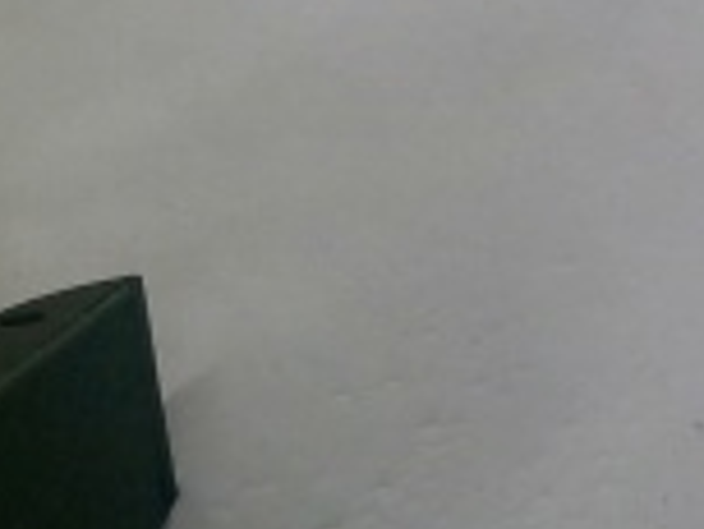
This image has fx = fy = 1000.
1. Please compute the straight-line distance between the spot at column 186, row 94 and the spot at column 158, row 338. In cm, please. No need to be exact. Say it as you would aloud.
Three centimetres.
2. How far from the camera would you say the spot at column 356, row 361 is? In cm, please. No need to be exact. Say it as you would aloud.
Ten centimetres.
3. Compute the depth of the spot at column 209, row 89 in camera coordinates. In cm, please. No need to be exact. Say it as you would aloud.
Twelve centimetres.
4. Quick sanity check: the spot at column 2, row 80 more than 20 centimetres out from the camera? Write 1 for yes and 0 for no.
0
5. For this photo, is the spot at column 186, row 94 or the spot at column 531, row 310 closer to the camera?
The spot at column 531, row 310.
